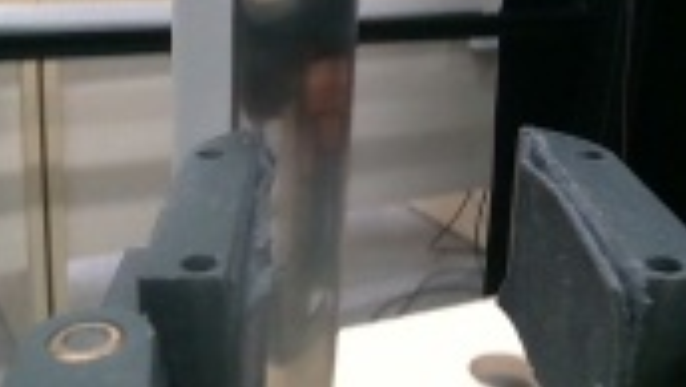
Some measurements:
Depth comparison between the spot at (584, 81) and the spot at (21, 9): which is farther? The spot at (584, 81) is more distant.
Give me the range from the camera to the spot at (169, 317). Maybe 0.07 metres.
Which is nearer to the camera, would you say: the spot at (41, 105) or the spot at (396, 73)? That would be the spot at (41, 105).
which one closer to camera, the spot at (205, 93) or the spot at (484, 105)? The spot at (205, 93) is nearer.
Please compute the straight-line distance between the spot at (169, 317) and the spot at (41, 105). Estimated: 1.41 metres.
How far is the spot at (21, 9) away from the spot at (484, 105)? It comes to 1.02 metres.
